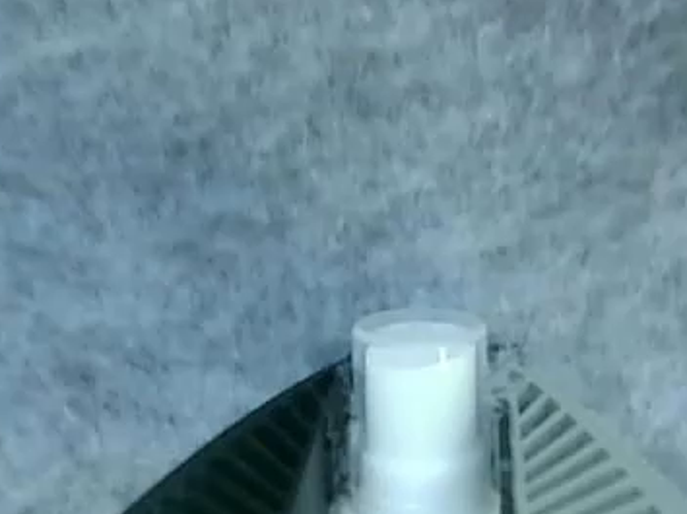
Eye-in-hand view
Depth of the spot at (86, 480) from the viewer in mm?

133 mm.

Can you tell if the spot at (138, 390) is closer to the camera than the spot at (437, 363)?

No.

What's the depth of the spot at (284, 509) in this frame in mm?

102 mm.

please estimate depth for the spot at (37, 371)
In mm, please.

129 mm.

